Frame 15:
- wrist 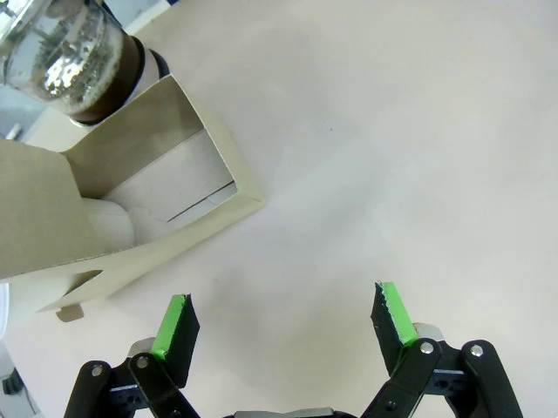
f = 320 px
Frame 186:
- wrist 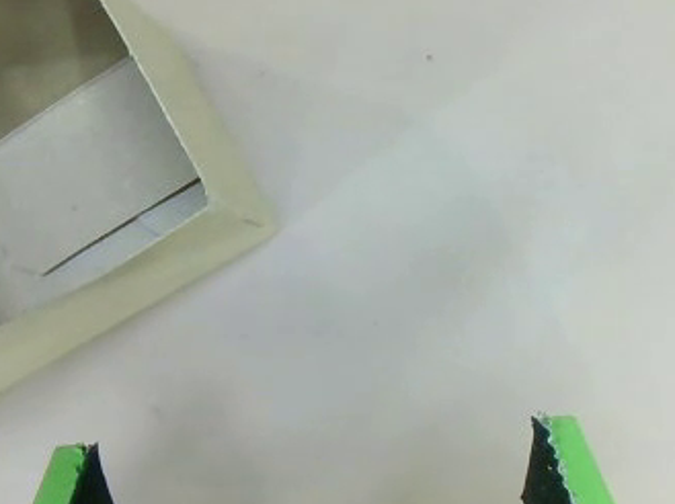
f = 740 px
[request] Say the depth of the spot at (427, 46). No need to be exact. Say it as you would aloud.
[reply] Twenty-four centimetres
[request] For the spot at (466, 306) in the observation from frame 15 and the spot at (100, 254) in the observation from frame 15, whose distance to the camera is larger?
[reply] The spot at (466, 306) in the observation from frame 15
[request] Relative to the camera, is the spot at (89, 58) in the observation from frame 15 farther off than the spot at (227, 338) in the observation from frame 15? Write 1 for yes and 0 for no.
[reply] 0
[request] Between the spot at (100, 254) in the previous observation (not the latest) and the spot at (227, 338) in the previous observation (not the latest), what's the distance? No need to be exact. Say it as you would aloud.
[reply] Thirteen centimetres
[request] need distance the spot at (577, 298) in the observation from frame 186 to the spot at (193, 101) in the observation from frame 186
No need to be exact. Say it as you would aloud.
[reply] Fourteen centimetres
